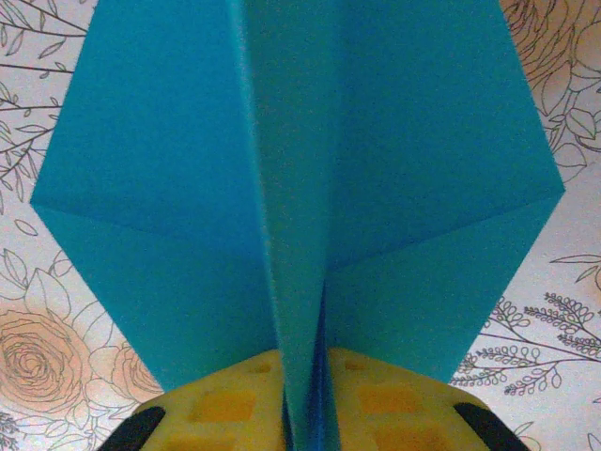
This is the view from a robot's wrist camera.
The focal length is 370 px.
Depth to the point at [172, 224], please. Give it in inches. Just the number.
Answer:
2.8
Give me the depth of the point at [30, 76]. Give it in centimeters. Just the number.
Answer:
9.8
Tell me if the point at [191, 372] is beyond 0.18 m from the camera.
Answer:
Nope.
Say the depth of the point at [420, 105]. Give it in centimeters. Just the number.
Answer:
7.0
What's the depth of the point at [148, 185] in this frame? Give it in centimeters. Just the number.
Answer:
6.9
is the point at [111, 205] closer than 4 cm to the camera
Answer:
Nope.
